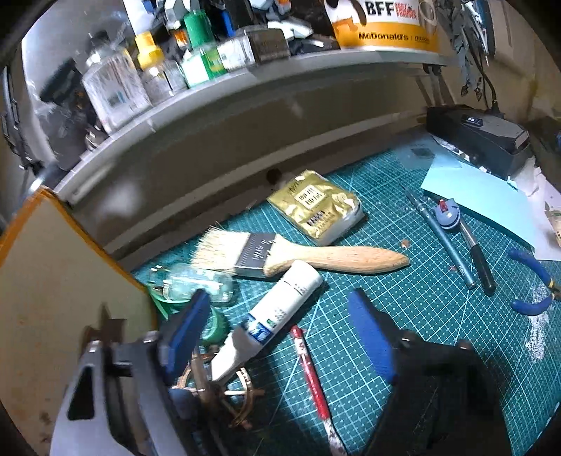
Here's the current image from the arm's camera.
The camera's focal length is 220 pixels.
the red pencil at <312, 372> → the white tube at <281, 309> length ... 5 centimeters
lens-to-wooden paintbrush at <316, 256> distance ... 16 centimeters
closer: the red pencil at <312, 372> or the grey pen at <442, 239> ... the red pencil
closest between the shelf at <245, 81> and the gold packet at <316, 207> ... the shelf
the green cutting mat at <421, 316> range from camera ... 12 centimeters
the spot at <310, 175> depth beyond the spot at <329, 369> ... 9 centimeters
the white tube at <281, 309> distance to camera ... 14 centimeters
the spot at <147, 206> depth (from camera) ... 24 centimeters
